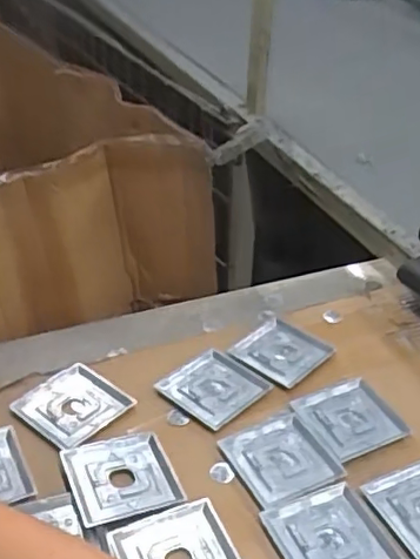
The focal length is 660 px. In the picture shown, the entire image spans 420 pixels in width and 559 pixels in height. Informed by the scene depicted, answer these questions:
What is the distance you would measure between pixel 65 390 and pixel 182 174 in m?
0.32

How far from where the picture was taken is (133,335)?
0.76 metres

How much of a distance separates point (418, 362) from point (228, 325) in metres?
0.22

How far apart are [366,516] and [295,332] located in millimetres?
254

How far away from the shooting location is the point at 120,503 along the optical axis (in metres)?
0.55

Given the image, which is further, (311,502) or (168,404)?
(168,404)

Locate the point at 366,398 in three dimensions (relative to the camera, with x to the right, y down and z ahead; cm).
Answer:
(16.1, 12.3, 66.6)

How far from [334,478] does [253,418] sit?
0.10 metres

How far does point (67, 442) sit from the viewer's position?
2.035 ft

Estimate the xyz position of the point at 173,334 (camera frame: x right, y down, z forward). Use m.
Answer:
(-0.042, 0.064, 0.764)

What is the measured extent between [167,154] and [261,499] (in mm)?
453

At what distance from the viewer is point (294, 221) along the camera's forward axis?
1.38m

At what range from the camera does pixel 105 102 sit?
1.12 meters

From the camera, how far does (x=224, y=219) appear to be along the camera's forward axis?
0.88 m

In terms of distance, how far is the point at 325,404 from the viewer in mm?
662

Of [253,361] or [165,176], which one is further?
[165,176]

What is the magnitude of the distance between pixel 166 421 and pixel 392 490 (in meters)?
0.22

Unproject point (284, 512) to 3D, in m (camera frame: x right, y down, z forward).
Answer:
(0.064, 0.201, 0.550)

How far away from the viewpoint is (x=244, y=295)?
0.83 m

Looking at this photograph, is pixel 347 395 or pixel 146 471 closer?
pixel 146 471

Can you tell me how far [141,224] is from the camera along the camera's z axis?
0.93 m

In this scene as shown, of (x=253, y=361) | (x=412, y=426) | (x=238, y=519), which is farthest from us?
(x=253, y=361)

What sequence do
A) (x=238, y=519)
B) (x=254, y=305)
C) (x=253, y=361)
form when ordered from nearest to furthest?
(x=238, y=519), (x=253, y=361), (x=254, y=305)
